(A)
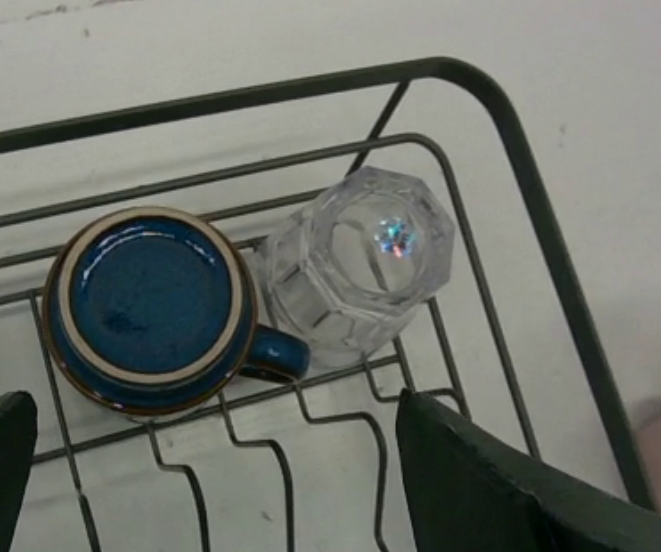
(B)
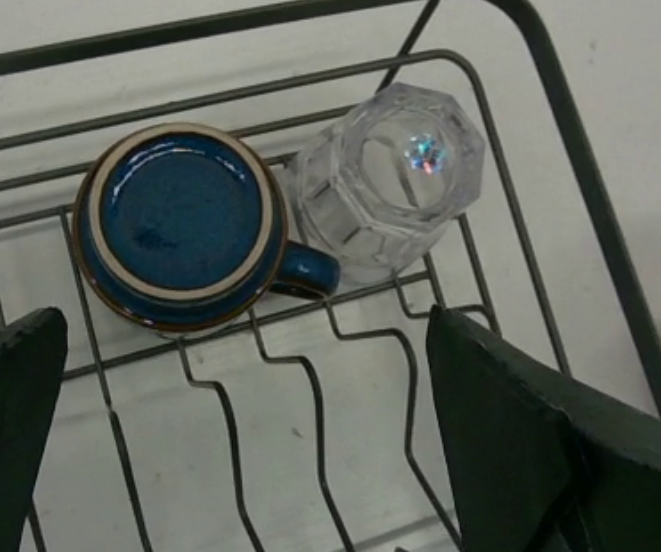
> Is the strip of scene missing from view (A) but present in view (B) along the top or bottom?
bottom
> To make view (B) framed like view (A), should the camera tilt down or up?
up
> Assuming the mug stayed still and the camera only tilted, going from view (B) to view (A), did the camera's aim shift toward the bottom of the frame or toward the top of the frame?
toward the top of the frame
